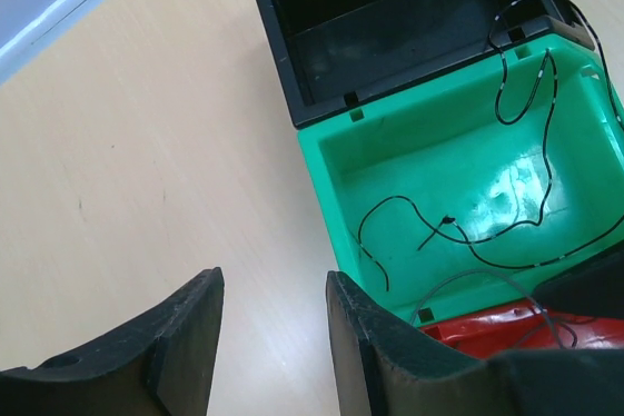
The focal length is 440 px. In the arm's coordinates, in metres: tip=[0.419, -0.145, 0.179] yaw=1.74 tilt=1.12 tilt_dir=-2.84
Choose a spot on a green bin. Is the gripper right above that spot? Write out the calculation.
Green bin: pixel (376, 169)
Where the gripper would land: (342, 301)
Error right in the picture ≈ 0.028 m
Error up in the picture ≈ 0.091 m
Picture right, in the arm's axes = (cos(yaw), sin(yaw)) = (cos(1.74), sin(1.74)) = (-0.168, 0.986)
Picture up, in the arm's axes = (-sin(yaw), cos(yaw)) = (-0.986, -0.168)
Move = error right · picture right + error up · picture up = 0.028 · (-0.168, 0.986) + 0.091 · (-0.986, -0.168) = (-0.094, 0.012) m
Goal = tip + move = (0.419, -0.145) + (-0.094, 0.012) = (0.325, -0.133) m
Length of the move = √((-0.094)² + 0.012²) = 0.095 m
Lined up (within 0.02 m)? 0.095 ≥ 0.02, so no
